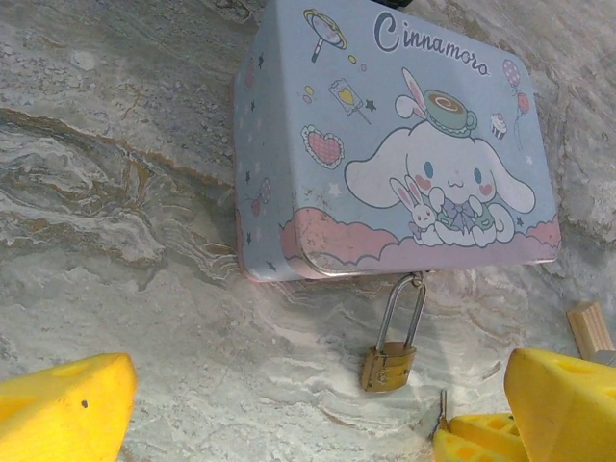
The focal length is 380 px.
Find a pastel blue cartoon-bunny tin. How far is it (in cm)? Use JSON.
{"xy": [385, 144], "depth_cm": 16.5}
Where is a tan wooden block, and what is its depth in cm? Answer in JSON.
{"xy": [589, 328], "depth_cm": 32.5}
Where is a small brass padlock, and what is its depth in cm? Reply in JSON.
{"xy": [387, 366], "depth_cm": 21.4}
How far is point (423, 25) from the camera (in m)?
0.193
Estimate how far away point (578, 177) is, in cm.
39.0
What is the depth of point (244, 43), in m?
0.230
